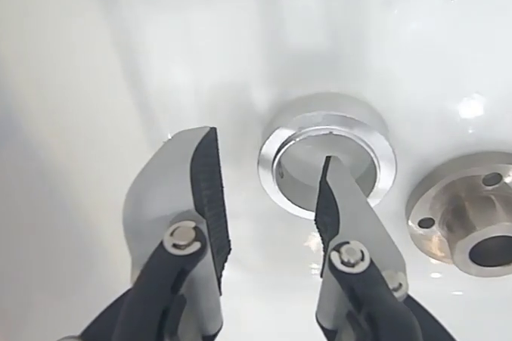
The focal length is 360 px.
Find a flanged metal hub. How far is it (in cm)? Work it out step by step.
Location: (460, 209)
Endpoints: (455, 265), (510, 154)
Size in pixels = √((510 − 455)² + (265 − 154)²) = 124 px
Actual size ≈ 4.6 cm
Depth = focal length × actual size / size in pixels = 360 × 4.6 / 124 = 13.4 cm
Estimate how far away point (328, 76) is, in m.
0.123
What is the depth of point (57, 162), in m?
0.165
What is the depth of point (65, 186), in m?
0.174
